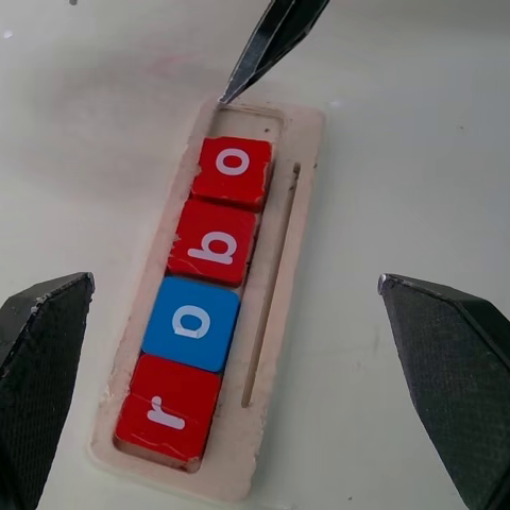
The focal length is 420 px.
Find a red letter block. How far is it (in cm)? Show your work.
Pixel: (234, 164)
Edge pixels: (200, 162), (268, 177)
Size in the image = √((268 - 200)² + (177 - 162)²) = 70 px
Real size ≈ 3.0 cm
Distance = focal length · real size / size in the image = 420 · 3.0 / 70 = 18.0 cm
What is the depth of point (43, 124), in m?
0.210
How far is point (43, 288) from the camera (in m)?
0.084
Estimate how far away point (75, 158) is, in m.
0.201
